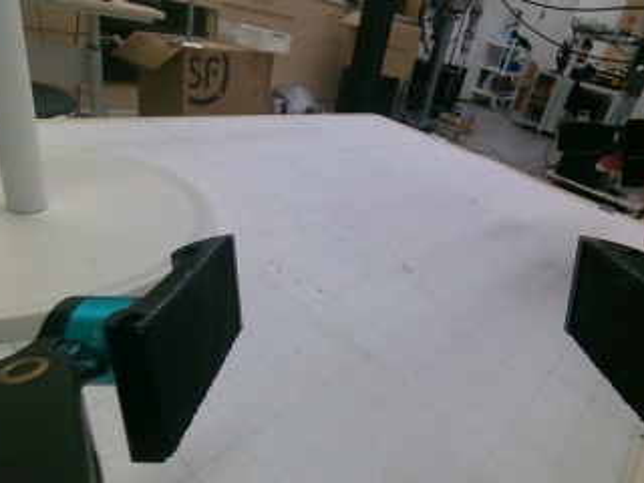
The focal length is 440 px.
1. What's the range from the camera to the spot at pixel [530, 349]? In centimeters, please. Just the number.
25.3
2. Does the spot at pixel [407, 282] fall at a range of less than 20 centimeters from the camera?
No.
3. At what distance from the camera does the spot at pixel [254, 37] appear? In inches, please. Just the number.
77.8
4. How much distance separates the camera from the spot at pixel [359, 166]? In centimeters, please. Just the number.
49.1
